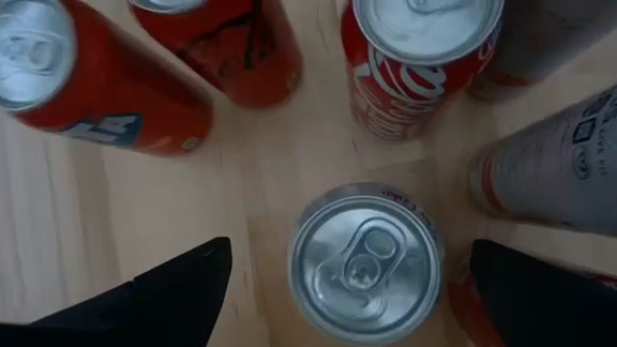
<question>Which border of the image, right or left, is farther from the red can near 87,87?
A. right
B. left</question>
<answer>A</answer>
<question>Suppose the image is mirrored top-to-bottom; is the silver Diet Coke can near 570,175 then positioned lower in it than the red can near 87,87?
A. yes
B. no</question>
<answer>B</answer>
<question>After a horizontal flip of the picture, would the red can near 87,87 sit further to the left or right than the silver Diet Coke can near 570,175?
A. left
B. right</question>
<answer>B</answer>
